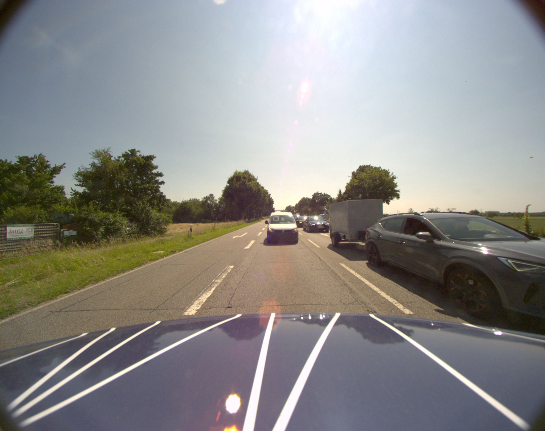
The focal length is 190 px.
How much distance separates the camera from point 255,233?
17.7m

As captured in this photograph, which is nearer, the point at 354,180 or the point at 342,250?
the point at 342,250

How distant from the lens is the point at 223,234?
54.1ft

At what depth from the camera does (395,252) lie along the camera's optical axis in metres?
4.33

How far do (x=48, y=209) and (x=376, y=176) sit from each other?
4597cm

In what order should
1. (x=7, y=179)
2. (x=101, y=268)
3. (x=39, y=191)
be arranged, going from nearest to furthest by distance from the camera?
1. (x=101, y=268)
2. (x=39, y=191)
3. (x=7, y=179)

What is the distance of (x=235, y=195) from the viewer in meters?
46.6

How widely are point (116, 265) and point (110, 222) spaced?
39.2ft

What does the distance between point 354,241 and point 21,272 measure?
11112mm

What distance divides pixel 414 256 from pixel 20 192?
31.7 m

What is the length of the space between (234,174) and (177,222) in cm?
3447

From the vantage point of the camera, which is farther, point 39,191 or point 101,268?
point 39,191

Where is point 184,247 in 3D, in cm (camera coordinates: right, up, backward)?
(-477, -161, -1025)

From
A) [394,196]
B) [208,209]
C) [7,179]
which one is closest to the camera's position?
[7,179]

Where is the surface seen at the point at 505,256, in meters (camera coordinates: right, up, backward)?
(3.46, -0.58, -2.86)

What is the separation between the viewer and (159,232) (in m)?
22.8

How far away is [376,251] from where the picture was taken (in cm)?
515

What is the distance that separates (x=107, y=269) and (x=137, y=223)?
53.4ft

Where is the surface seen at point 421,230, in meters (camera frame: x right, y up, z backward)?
(3.04, -0.26, -3.95)

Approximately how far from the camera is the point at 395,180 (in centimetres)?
3542

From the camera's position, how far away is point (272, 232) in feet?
34.0

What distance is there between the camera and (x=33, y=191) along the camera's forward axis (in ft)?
63.4

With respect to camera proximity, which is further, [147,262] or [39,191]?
[39,191]
